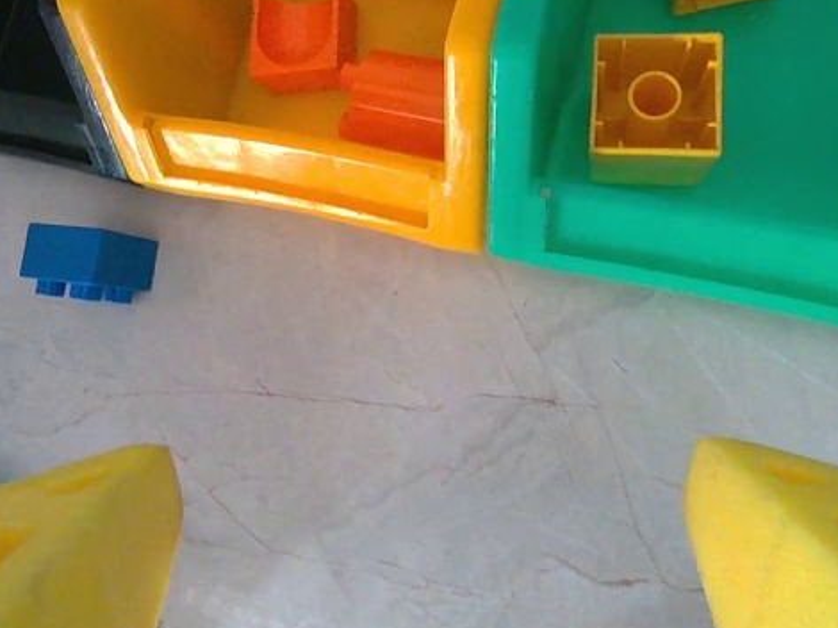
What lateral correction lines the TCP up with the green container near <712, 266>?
Maybe 7.2 cm to the right.

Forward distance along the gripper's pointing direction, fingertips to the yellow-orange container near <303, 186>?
Around 12.2 cm to go.

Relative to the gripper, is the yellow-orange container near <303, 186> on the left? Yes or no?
yes

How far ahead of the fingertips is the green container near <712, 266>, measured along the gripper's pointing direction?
I'd say 8.3 cm.

